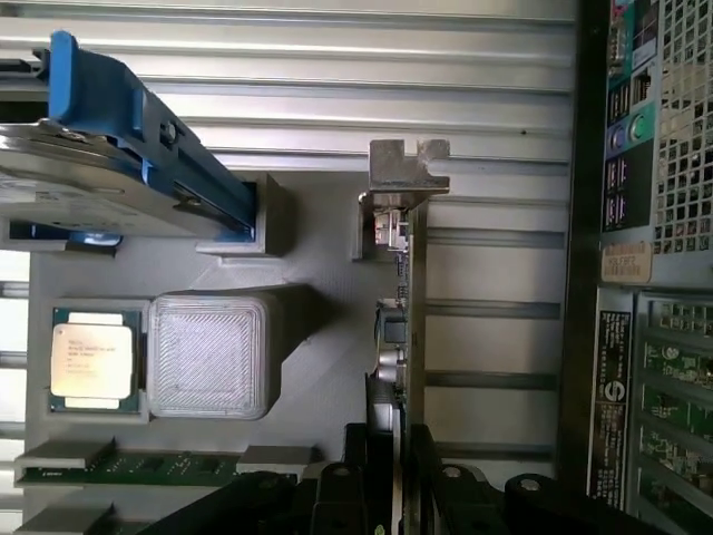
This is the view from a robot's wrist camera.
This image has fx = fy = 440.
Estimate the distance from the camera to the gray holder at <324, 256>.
24.0 centimeters

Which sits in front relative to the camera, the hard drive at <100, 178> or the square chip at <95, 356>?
the hard drive

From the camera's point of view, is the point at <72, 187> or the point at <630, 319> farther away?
the point at <630, 319>

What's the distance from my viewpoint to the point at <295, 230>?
24.0 centimeters

